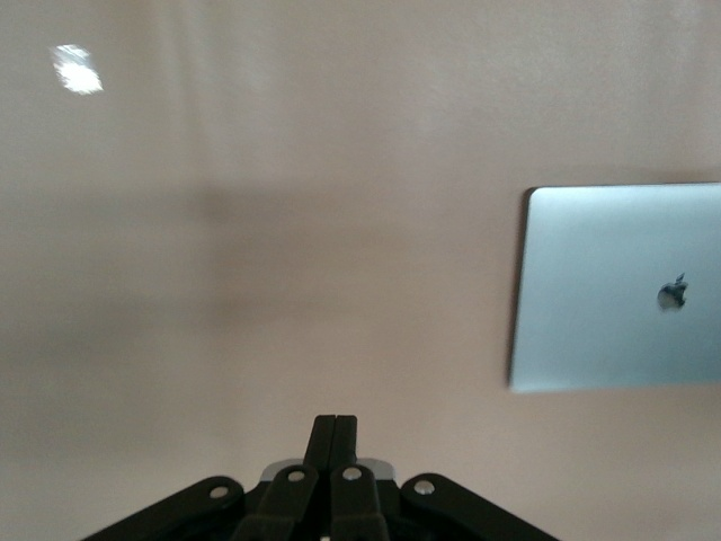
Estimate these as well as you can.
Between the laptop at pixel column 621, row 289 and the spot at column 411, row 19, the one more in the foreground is the spot at column 411, row 19.
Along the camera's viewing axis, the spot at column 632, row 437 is 19.3 in out.
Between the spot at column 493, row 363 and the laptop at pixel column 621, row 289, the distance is 5.6 in.
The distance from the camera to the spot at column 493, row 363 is 17.6 in.
